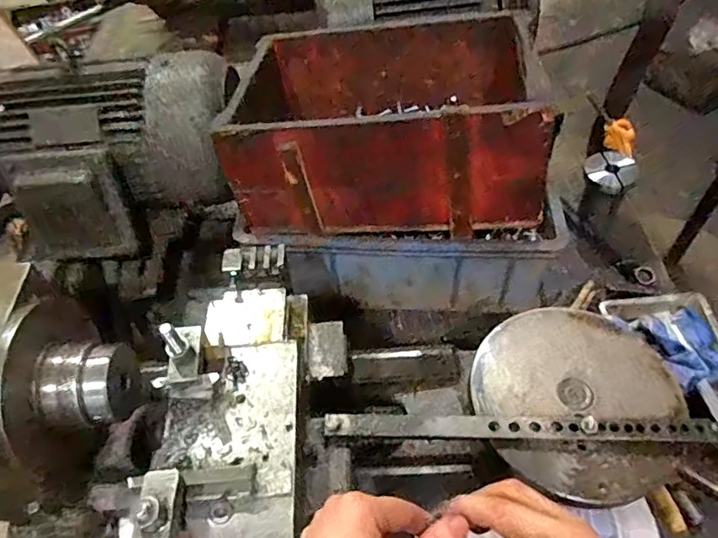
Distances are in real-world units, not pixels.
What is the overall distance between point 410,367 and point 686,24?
215.6 centimetres

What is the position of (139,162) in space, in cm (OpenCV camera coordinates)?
(-26.7, -12.9, 64.1)

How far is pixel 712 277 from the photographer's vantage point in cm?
176.0

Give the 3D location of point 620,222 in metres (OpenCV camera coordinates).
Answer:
(0.379, -0.067, 0.785)

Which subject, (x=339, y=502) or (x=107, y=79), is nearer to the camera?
(x=339, y=502)

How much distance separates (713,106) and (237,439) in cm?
234.7

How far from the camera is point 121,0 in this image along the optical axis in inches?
46.32

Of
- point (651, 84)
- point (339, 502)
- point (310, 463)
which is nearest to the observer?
point (339, 502)

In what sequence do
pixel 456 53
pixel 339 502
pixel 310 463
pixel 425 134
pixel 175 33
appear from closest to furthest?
pixel 339 502 → pixel 310 463 → pixel 425 134 → pixel 456 53 → pixel 175 33

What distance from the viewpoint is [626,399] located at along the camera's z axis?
50.3cm

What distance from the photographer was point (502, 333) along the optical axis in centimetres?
54.4

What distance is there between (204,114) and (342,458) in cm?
42.2

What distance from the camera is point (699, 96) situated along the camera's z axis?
2.162 meters

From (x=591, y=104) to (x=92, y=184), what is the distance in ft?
2.378

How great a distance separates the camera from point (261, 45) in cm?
72.8

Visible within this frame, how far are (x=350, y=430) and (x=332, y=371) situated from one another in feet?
0.234

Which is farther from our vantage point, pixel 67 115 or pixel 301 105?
pixel 301 105

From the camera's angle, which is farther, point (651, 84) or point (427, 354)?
point (651, 84)

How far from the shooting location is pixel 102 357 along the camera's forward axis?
441 millimetres

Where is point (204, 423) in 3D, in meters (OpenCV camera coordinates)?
(-0.133, 0.133, 0.451)

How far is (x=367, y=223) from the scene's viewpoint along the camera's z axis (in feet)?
2.123

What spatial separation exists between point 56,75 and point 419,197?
18.35 inches

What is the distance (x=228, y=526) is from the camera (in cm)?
39.8
